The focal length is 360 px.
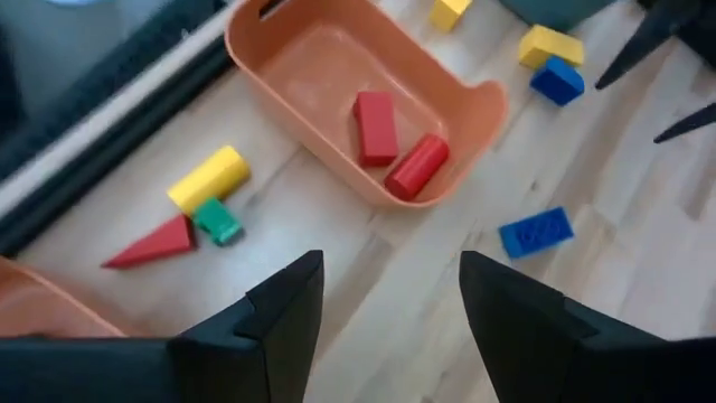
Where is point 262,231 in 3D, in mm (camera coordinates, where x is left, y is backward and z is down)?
(84, -309, 22)

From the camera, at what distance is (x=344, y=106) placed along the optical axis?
1.133 ft

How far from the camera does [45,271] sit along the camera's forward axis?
26.7 centimetres

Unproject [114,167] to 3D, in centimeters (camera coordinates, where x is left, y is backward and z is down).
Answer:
(19.8, -28.8, -3.0)

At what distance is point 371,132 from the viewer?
0.31m

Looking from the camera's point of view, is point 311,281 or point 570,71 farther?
point 570,71

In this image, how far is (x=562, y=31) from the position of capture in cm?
41.2

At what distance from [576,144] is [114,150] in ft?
1.49

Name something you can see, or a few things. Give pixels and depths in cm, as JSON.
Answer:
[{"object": "yellow cylinder", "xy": [207, 178], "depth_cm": 27.9}]

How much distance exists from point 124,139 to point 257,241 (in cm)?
13.2

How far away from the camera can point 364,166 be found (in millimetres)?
334

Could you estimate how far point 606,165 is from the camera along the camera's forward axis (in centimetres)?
40.8

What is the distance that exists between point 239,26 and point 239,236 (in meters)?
0.16

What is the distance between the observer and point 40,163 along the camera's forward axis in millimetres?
271

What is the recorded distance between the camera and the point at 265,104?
306mm

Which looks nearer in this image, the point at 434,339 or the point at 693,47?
the point at 434,339

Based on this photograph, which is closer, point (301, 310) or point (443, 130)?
point (301, 310)

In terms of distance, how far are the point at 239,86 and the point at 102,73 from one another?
12.4cm
